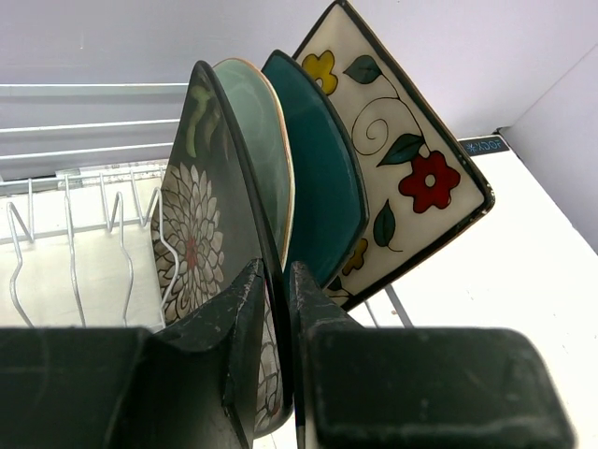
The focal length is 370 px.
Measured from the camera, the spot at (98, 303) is twelve inches away.
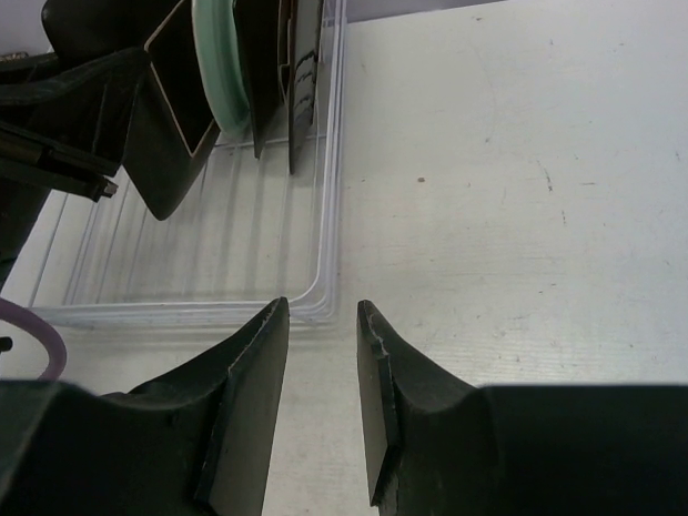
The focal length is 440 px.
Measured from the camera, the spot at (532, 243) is fourteen inches away.
